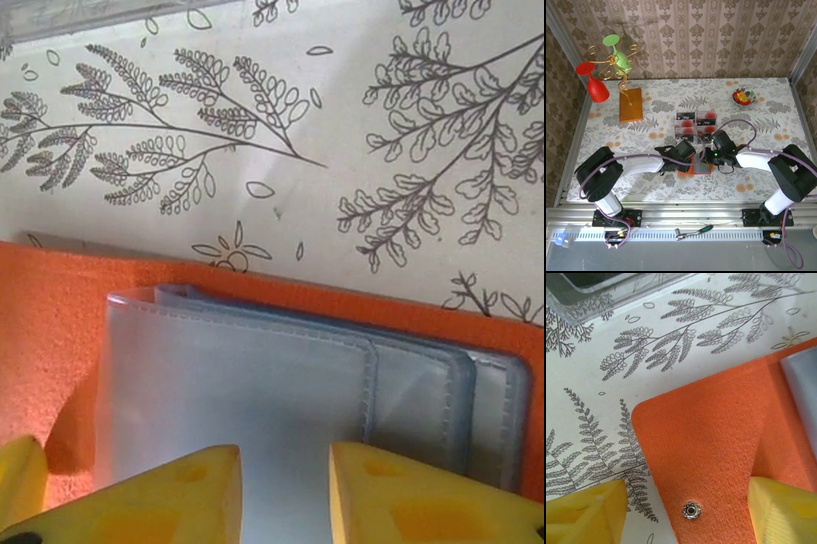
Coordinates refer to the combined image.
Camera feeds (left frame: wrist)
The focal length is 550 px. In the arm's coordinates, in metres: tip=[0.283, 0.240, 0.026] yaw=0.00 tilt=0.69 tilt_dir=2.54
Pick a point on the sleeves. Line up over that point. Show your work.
Sleeves: pixel (247, 381)
Going straight down, the gripper lands at: (293, 464)
Gap right in the image ≈ -0.009 m
Gap up in the image ≈ 0.014 m
Image right, in the arm's axes = (cos(yaw), sin(yaw)) = (cos(0.00), sin(0.00)) = (1.000, 0.000)
Image up, in the arm's axes = (-sin(yaw), cos(yaw)) = (0.000, 1.000)
Move = gap right × image right + gap up × image up = -0.009 × (1.000, 0.000) + 0.014 × (0.000, 1.000) = (-0.009, 0.014) m
Goal = tip + move = (0.283, 0.240) + (-0.009, 0.014) = (0.274, 0.254) m
Length of the move = √((-0.009)² + 0.014²) = 0.017 m
Already lined up (within 0.02 m)? 0.017 < 0.02, so yes
